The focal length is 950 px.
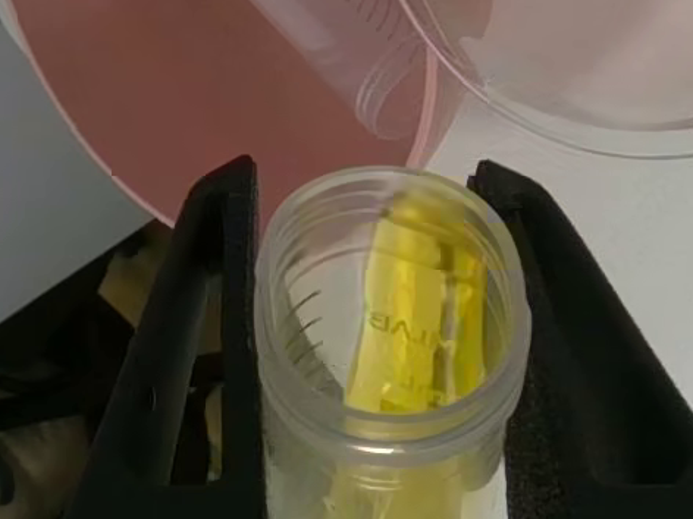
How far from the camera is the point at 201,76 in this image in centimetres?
30.3

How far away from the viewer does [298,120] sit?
29.7 cm

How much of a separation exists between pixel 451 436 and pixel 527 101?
0.074 m

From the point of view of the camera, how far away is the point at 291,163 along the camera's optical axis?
289mm

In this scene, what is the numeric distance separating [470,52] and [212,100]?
159 millimetres

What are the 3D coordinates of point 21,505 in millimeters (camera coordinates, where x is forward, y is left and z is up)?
(1012, 353, -265)

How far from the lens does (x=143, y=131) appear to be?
0.292 m

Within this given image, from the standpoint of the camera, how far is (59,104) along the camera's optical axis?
284 mm

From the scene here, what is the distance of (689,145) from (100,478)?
0.100m

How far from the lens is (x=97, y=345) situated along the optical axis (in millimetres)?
1156

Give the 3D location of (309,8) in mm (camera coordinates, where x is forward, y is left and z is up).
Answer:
(246, 10, 66)

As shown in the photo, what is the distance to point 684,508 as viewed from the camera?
0.077m

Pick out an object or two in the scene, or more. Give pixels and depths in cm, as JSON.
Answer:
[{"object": "pink bowl", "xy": [124, 30], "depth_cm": 29.4}]

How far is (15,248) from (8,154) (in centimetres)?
14.8

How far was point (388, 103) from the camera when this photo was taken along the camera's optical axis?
0.756 feet
